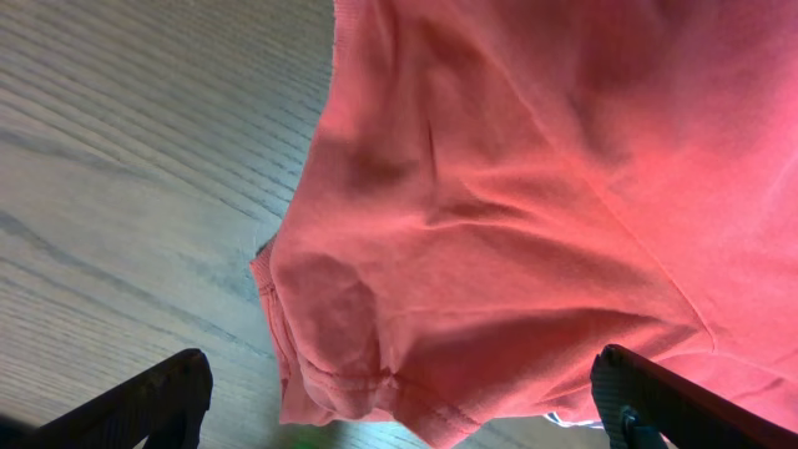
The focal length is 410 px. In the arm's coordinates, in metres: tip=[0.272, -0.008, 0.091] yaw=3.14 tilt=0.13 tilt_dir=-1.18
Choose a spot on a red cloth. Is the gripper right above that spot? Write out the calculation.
Red cloth: at (541, 216)
Spot straight below the gripper: (410, 233)
Gap right in the image ≈ 0.057 m
Gap up in the image ≈ 0.009 m
Image right, in the arm's axes = (cos(yaw), sin(yaw)) = (cos(3.14), sin(3.14)) = (-1.000, 0.002)
Image up, in the arm's axes = (-sin(yaw), cos(yaw)) = (-0.002, -1.000)
Move = gap right × image right + gap up × image up = 0.057 × (-1.000, 0.002) + 0.009 × (-0.002, -1.000) = (-0.057, -0.009) m
Target = tip + move = (0.272, -0.008) + (-0.057, -0.009) = (0.215, -0.017) m
Length of the move = √((-0.057)² + (-0.009)²) = 0.058 m
Lined up (within 0.02 m)? 0.058 ≥ 0.02, so no
